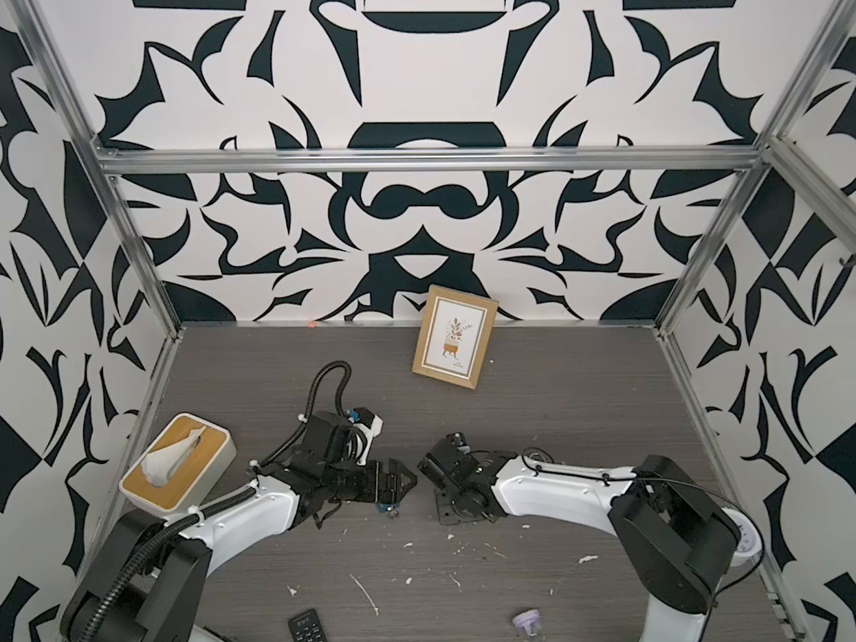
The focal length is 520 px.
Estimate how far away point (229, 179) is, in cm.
100.3
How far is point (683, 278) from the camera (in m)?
1.18
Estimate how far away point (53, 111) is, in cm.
86.2
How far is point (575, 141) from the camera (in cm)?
94.4
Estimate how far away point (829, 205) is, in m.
0.79
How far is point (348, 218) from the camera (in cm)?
107.5
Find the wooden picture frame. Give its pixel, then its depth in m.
(454, 334), 1.097 m
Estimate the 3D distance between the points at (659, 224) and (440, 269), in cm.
46.4
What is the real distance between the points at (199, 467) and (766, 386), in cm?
104.6
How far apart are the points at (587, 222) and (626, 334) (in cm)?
32.6
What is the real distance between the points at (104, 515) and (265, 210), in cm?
66.7
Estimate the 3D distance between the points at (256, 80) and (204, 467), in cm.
66.3
